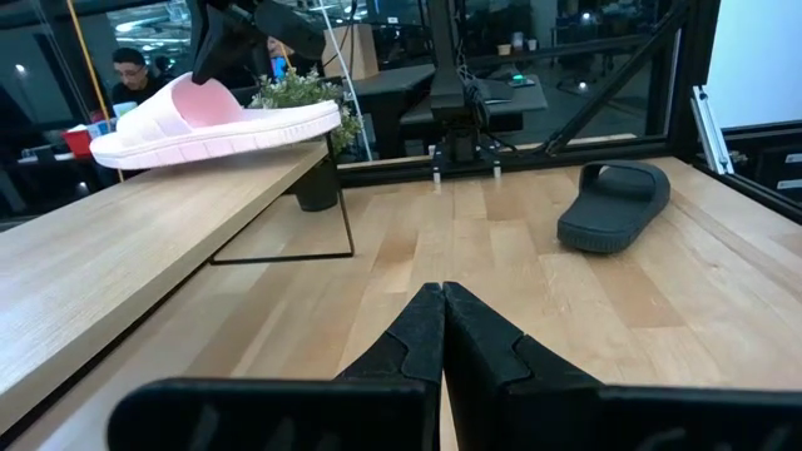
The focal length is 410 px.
How far is the pink slide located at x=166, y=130 from the end of the gripper fingers, in inches? Answer in JSON. Answer: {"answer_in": 14.9}
